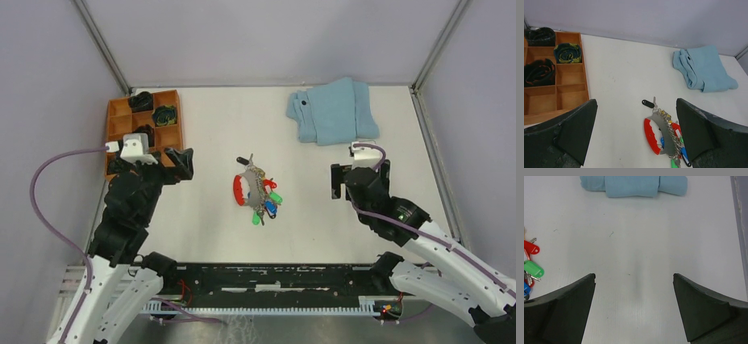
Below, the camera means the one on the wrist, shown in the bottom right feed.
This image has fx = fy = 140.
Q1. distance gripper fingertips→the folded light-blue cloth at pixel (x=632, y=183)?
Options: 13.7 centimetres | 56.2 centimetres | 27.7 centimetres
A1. 27.7 centimetres

